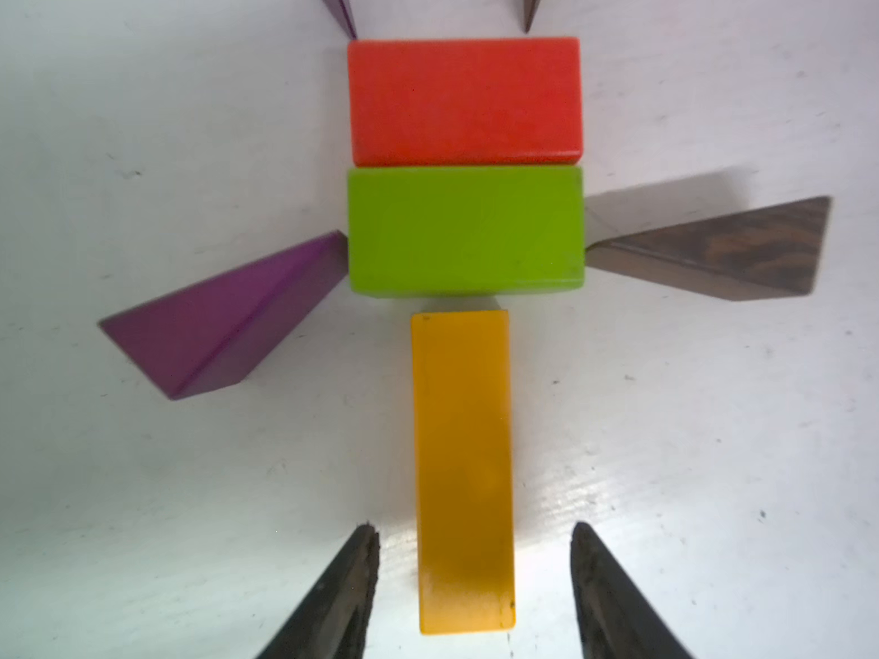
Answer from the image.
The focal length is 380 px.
Along the camera's viewing axis, the purple wedge located at (229, 323) is 3.8 inches out.
Along the camera's viewing axis, the green block located at (465, 230) is 3.8 inches out.
Along the camera's viewing axis, the red block located at (465, 101) is 3.8 inches out.
Along the camera's viewing axis, the brown wedge located at (730, 253) is 4.0 inches out.
